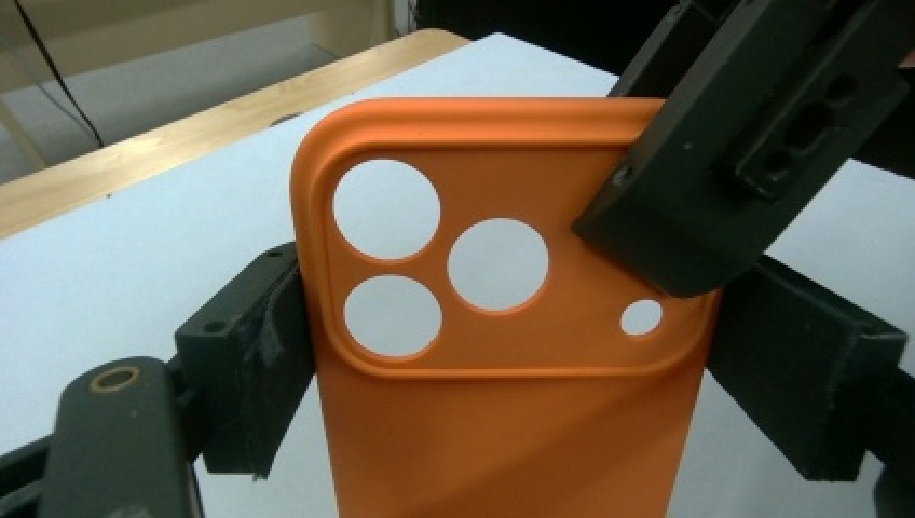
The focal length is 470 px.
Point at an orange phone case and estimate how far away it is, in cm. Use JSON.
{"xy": [523, 421], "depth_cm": 8.6}
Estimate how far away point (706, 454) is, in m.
0.197
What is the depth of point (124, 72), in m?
1.923
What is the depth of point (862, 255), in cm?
27.8
